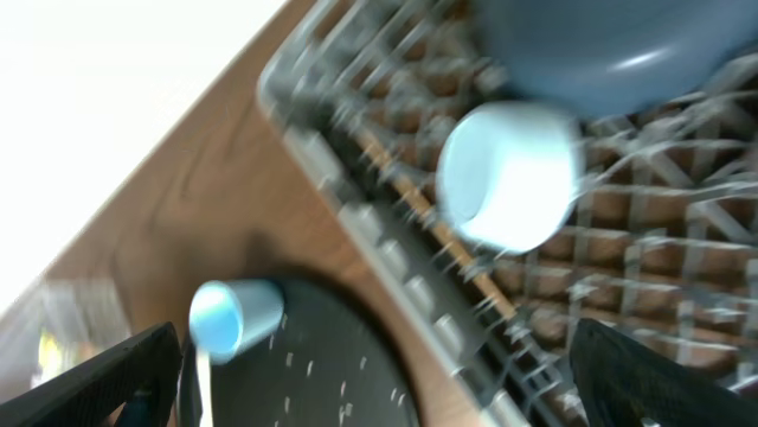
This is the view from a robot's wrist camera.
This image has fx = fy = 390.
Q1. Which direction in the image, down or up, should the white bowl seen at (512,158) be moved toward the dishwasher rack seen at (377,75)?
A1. Up.

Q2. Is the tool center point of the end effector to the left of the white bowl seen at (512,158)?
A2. Yes.

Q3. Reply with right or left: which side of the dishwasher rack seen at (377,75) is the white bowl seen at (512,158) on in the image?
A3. Right.

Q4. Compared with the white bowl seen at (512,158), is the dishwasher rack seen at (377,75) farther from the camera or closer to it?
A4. Farther.

